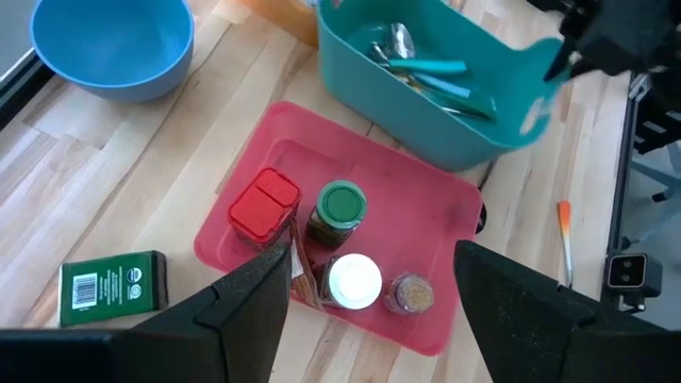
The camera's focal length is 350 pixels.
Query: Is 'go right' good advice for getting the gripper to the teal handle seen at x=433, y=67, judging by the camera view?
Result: yes
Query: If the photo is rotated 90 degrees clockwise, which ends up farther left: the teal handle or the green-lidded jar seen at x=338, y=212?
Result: the green-lidded jar
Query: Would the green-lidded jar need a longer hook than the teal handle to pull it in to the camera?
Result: no
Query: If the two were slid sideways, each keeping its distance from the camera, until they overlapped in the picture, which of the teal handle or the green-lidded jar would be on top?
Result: the green-lidded jar
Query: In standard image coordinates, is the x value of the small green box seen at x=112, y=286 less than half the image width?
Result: yes
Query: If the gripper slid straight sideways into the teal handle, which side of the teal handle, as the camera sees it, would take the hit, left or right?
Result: left
